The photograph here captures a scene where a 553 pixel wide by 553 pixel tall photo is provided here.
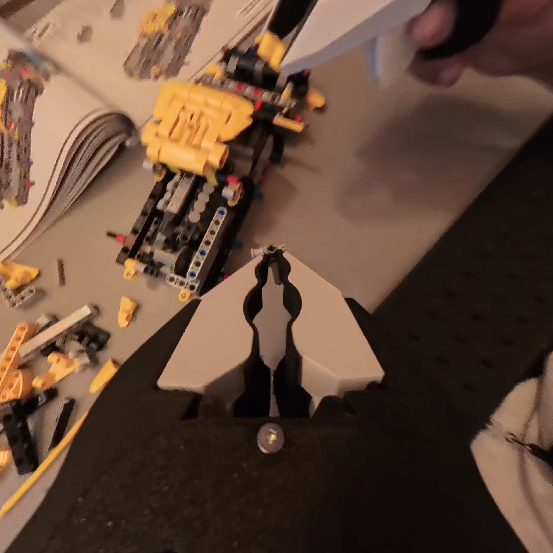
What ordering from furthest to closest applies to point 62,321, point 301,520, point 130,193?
point 130,193 → point 62,321 → point 301,520

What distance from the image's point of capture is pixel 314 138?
0.223 metres

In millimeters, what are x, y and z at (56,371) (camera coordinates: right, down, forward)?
(-171, 74, 180)

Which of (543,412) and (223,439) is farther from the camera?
(543,412)

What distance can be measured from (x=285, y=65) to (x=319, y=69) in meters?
0.178

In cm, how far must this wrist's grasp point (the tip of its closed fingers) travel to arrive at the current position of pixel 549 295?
20.1

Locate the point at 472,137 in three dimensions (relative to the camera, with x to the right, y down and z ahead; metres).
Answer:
(0.186, -0.131, 0.220)

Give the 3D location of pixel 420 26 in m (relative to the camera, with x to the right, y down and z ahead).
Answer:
(0.065, -0.114, 0.106)

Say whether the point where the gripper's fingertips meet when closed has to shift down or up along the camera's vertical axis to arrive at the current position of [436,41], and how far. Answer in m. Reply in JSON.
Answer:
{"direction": "up", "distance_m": 0.098}

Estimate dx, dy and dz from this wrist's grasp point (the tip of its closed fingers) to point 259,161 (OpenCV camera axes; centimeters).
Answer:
(-1.5, -8.8, 5.3)

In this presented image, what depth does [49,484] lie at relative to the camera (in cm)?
16.8

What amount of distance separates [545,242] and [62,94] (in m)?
0.399

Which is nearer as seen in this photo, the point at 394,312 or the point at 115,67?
the point at 394,312

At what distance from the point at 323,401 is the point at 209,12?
385mm

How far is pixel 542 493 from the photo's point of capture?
0.159m

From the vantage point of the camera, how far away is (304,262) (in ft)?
0.649

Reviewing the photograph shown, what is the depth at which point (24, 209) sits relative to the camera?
0.668ft

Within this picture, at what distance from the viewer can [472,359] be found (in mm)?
161

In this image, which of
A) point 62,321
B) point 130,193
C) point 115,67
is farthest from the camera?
point 115,67

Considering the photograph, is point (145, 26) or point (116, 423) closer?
point (116, 423)

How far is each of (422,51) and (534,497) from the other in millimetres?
294

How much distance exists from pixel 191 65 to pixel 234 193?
0.607 feet

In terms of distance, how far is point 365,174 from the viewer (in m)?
0.214

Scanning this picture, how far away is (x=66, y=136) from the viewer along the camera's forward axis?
184mm

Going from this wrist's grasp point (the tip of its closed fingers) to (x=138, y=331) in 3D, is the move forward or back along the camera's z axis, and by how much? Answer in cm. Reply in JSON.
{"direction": "forward", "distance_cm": 3.6}

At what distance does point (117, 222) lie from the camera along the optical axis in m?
0.208

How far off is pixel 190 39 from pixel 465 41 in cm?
26.4
